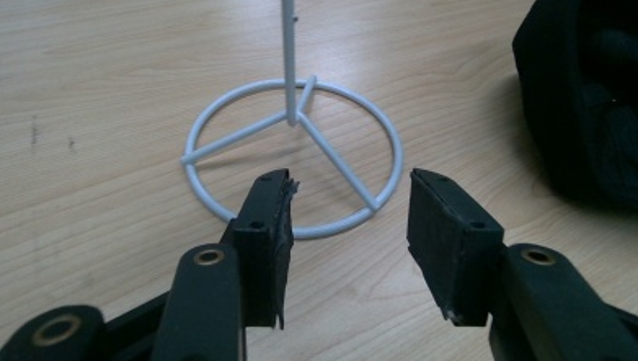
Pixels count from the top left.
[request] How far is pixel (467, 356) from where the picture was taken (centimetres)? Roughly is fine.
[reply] 15 cm
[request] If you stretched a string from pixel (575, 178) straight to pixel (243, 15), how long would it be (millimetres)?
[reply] 298 mm
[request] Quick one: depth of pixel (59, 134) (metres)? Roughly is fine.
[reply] 0.22 m
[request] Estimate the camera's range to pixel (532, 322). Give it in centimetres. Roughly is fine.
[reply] 6 cm
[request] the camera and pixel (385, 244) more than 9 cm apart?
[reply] yep
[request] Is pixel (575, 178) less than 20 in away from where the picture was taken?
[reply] yep
